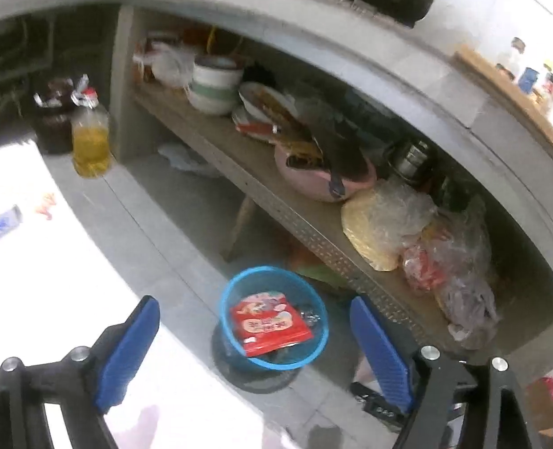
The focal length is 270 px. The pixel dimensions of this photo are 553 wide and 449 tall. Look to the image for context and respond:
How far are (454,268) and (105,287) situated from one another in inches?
22.58

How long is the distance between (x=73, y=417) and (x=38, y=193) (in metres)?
0.34

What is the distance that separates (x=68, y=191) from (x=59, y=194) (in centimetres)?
74.6

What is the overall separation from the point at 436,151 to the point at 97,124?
1155 mm

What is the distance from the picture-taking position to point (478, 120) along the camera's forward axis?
0.795ft

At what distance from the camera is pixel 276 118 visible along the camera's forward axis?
0.60m

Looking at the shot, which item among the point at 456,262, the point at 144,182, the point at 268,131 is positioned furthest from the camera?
the point at 144,182

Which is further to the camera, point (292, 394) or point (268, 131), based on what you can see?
point (292, 394)

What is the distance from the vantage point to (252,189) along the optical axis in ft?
2.10

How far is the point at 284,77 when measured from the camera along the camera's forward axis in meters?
0.96

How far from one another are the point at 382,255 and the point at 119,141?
1.01 m

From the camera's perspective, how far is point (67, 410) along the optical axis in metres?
0.04

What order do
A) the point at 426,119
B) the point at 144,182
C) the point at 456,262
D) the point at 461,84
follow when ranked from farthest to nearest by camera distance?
the point at 144,182
the point at 456,262
the point at 426,119
the point at 461,84

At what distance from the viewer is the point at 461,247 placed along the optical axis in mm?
434

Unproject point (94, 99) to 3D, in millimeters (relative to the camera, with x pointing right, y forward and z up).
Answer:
(-627, 727, 443)

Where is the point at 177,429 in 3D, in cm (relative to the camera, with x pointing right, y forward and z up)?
(-7.6, 16.4, -16.7)

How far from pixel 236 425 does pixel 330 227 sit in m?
0.46

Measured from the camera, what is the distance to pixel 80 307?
7.84 inches

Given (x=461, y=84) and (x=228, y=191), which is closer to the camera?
(x=461, y=84)

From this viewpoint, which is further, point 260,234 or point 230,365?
point 260,234

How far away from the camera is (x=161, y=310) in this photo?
68.7cm

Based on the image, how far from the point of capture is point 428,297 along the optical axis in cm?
54.9

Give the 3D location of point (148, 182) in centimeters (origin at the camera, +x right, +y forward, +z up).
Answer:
(-50.5, 99.2, 16.9)
